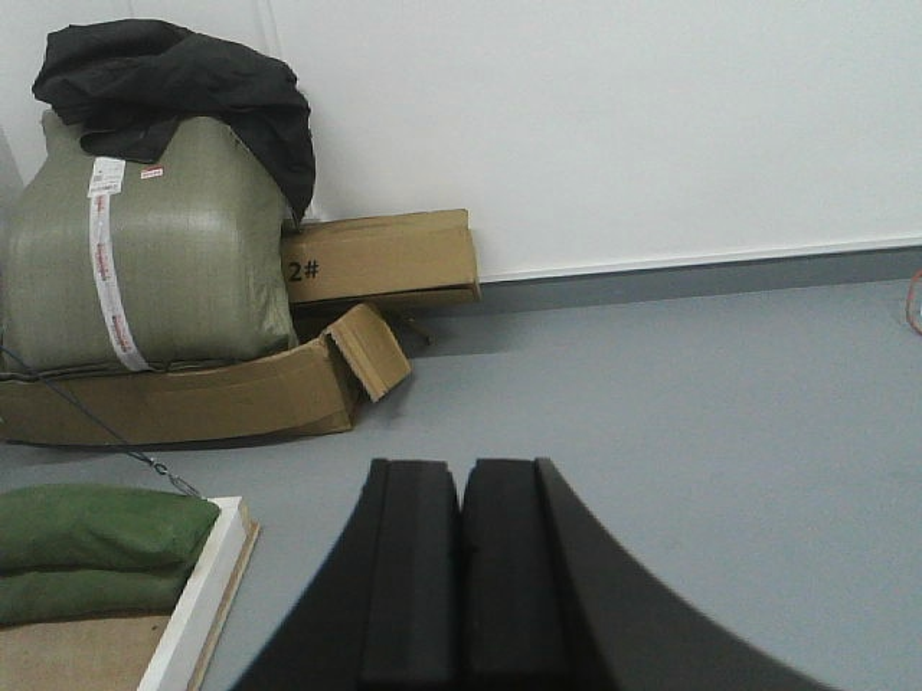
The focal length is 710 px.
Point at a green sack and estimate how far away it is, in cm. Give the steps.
Pixel: (55, 526)
Opposite edges: (107, 486), (110, 568)
Size in the image = sqrt((110 - 107)**2 + (568 - 486)**2) = 82 px
Physical size ~ 15.2 cm
Distance from the camera = focal length * physical size / size in the image = 710 * 15.2 / 82 = 131.6 cm
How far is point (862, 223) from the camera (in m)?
1.98
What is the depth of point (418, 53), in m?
1.82
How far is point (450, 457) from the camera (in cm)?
157.8
